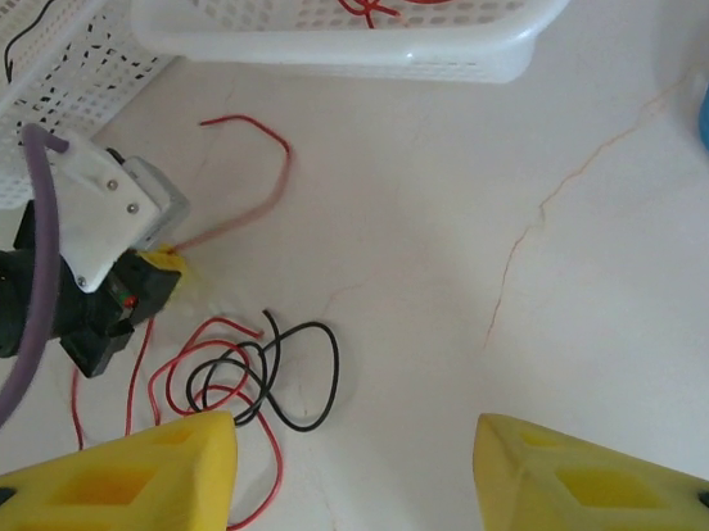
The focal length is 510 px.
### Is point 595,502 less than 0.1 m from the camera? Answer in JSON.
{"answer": true}

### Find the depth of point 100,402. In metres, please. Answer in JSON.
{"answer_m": 0.409}

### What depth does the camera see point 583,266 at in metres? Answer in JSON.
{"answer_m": 0.270}

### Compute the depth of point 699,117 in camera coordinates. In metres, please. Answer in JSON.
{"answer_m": 0.252}

